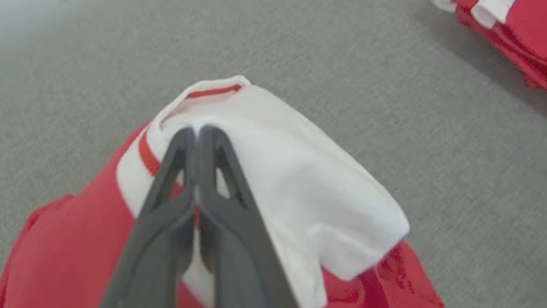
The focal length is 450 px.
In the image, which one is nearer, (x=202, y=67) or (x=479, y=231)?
(x=479, y=231)

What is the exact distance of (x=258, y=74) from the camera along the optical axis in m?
0.31

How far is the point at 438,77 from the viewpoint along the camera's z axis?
32.3 cm

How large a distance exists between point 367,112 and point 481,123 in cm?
7.1

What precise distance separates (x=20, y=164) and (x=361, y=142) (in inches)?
8.52

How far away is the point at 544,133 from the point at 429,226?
10.7 centimetres

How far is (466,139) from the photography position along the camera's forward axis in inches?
11.88

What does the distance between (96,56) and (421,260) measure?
25.3 cm

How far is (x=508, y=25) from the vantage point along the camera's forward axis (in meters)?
0.29

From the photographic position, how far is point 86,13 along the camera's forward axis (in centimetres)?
34.9

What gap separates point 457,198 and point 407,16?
0.14 meters

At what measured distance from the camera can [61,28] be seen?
1.111 ft

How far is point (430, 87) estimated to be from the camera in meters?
0.32

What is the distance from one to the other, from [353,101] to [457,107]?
67 mm

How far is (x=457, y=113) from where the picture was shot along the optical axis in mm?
310

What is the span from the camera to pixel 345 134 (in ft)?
0.96

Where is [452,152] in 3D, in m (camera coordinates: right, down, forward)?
(0.107, -0.002, 0.297)

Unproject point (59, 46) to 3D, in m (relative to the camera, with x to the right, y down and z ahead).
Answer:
(-0.169, -0.085, 0.327)

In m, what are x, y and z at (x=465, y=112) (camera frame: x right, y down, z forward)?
(0.122, -0.028, 0.312)
